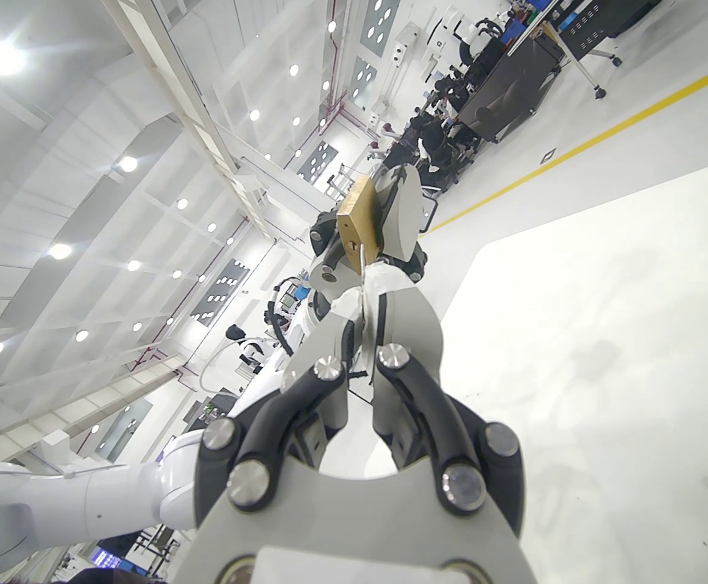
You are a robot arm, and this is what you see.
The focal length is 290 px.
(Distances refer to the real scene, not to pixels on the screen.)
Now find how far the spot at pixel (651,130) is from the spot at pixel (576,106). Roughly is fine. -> about 125 centimeters
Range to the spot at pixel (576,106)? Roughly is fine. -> about 234 centimeters
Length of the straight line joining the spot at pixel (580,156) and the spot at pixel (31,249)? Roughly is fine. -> about 511 centimeters
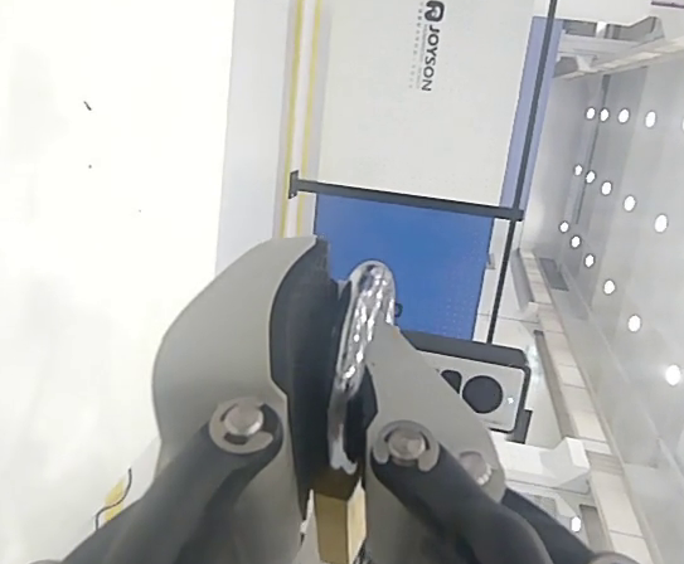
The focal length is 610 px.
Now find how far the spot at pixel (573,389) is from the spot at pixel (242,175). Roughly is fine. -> about 690 centimeters
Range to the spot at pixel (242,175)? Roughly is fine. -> about 258 centimeters
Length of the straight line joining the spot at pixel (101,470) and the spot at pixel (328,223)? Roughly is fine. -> about 284 centimeters
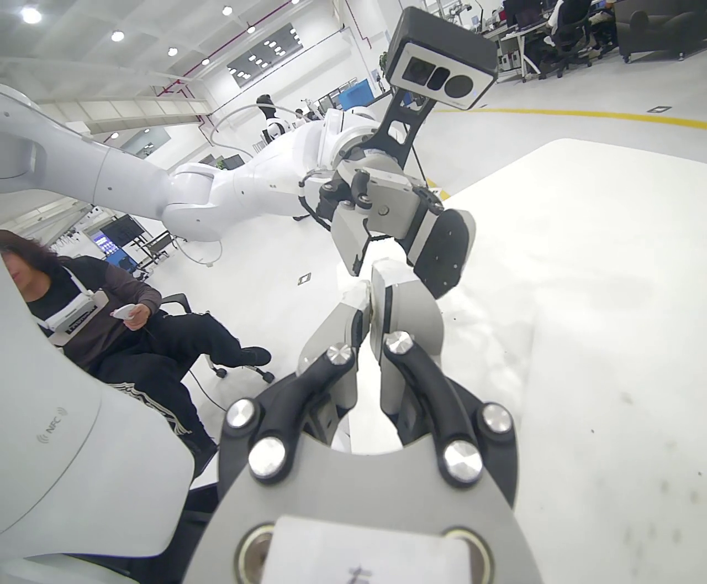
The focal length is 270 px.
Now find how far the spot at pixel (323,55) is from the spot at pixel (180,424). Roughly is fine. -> about 712 centimeters
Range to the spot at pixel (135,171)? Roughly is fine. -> about 39 centimeters
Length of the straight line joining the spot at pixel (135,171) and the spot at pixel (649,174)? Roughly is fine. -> about 77 centimeters
